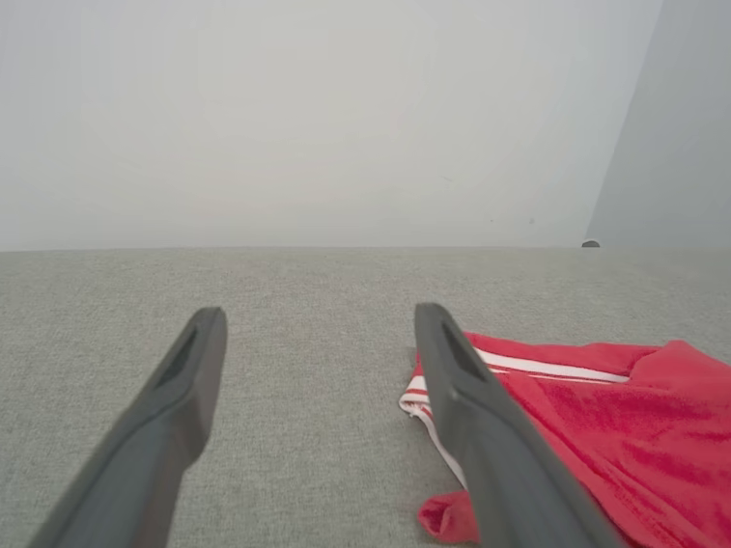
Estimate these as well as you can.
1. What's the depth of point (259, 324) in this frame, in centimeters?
The estimated depth of point (259, 324) from the camera is 31.9 centimeters.
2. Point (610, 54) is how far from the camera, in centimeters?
Point (610, 54) lies at roughly 62.6 centimeters from the camera.
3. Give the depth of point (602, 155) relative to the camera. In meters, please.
The distance from the camera to point (602, 155) is 0.708 meters.
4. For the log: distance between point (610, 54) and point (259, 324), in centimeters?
The straight-line distance between point (610, 54) and point (259, 324) is 59.9 centimeters.
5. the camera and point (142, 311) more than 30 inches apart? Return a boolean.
false
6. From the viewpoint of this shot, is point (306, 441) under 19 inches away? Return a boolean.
true
